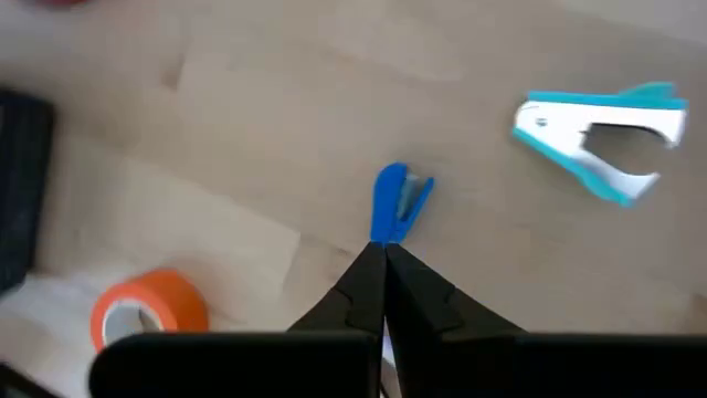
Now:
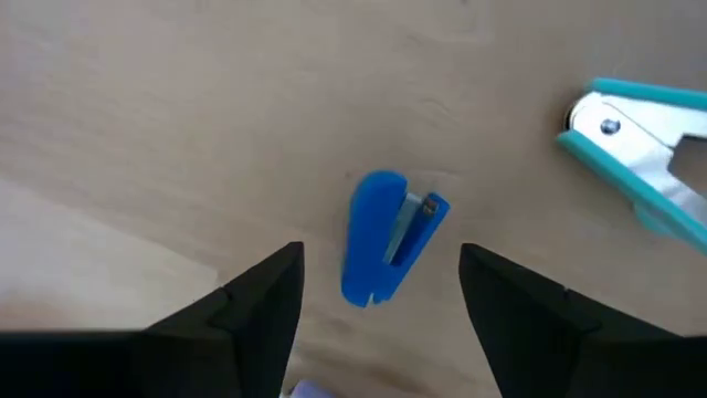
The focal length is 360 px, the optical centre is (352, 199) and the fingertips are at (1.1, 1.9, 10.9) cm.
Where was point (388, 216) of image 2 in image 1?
[396, 188]
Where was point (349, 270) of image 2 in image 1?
[374, 226]
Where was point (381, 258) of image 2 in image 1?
[393, 217]
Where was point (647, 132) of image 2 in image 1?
[566, 123]
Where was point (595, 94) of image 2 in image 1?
[531, 102]
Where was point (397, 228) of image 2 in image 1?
[401, 198]
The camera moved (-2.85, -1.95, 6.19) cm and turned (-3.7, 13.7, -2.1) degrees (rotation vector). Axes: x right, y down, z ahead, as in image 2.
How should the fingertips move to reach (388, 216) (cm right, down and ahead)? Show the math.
Match in image 1: (396, 188)
Lens distortion: small
With the camera's turn undone = (396, 188) rotated by (3.7, -13.7, 2.1) degrees = (310, 165)
Shift in x = 310 - 388 = -78 px
Pixels from centre = 310 - 352 = -42 px
Depth = (focal length * move right - pixels from centre * move ahead) / shift = (360 * (-2.85) - (-42) * 6.19) / (-78) = (-1026 - (-259.98)) / (-78) = -766.02 / (-78) = 9.8 cm
Right of the camera = (x - centre x) * depth / focal length = (388 - 352) * 9.8 / 360 = 1.0 cm
Down from the camera = (y - centre y) * depth / focal length = (216 - 199) * 9.8 / 360 = 0.5 cm
From the fingertips = (right, down, depth) - fingertips = (1.0, 0.5, 9.8) - (1.1, 1.9, 10.9) = (-0.1, -1.4, -1.1) cm
Would the fingertips close on that exact spot? maybe
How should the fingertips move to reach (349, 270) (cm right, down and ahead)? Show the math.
Match in image 1: (374, 226)
Lens distortion: small
With the camera's turn undone = (374, 226) rotated by (3.7, -13.7, 2.1) degrees = (287, 202)
Shift in y = 202 - 270 = -68 px
Pixels from centre = 202 - 199 = 3 px
Depth = (focal length * move down - pixels from centre * move ahead) / shift = (360 * (-1.95) - 3 * 6.19) / (-68) = (-702 - 18.57) / (-68) = -720.57 / (-68) = 10.6 cm
Right of the camera = (x - centre x) * depth / focal length = (349 - 352) * 10.6 / 360 = -0.1 cm
Down from the camera = (y - centre y) * depth / focal length = (270 - 199) * 10.6 / 360 = 2.1 cm
From the fingertips = (right, down, depth) - fingertips = (-0.1, 2.1, 10.6) - (1.1, 1.9, 10.9) = (-1.2, 0.2, -0.3) cm
Would the fingertips close on that exact spot? yes
